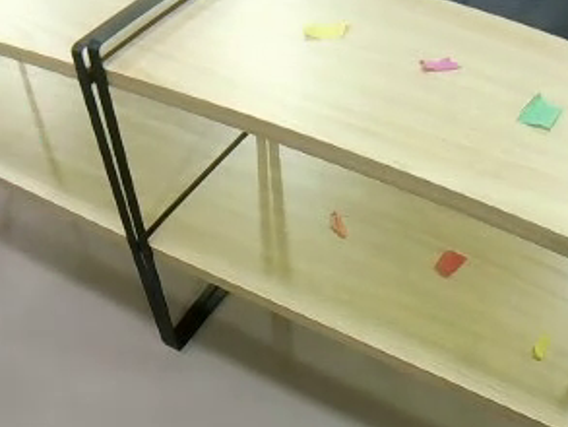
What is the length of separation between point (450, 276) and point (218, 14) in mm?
278

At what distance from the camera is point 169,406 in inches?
26.26

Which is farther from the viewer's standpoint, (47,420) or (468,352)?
(47,420)

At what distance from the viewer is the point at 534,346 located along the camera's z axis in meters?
0.509

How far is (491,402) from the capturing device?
19.00 inches

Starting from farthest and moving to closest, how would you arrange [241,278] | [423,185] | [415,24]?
[241,278], [415,24], [423,185]

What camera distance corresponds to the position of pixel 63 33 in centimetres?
51.5

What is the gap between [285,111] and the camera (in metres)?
0.427

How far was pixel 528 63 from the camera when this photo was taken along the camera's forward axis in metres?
0.462

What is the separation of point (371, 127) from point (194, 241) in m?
0.238

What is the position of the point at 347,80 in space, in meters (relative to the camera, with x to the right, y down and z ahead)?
(0.040, -0.086, 0.447)

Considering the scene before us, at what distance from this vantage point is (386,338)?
0.522 m

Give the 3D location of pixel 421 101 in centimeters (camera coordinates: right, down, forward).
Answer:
(8.4, -7.1, 43.0)

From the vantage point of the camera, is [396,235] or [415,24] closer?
[415,24]

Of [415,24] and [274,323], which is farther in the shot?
[274,323]

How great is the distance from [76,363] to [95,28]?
37.7 centimetres

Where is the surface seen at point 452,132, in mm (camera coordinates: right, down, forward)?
(99, -49, 409)

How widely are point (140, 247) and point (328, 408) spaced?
237 mm

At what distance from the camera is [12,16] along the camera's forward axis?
0.544m

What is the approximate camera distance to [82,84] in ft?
1.605

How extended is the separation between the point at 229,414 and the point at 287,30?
1.206 feet

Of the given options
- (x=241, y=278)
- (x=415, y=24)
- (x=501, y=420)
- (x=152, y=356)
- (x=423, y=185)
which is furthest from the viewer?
(x=152, y=356)
